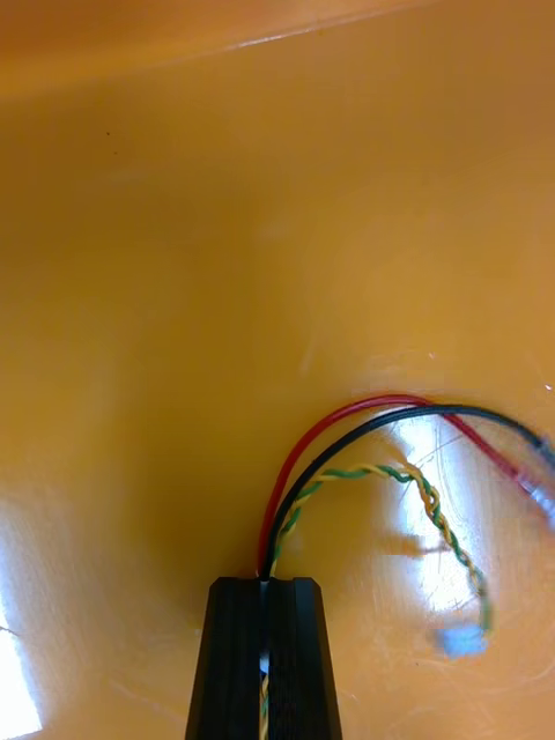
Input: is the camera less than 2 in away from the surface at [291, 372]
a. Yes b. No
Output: b. No
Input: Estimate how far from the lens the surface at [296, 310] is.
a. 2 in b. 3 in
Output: b. 3 in
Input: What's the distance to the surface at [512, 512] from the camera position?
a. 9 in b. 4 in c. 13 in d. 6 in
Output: b. 4 in
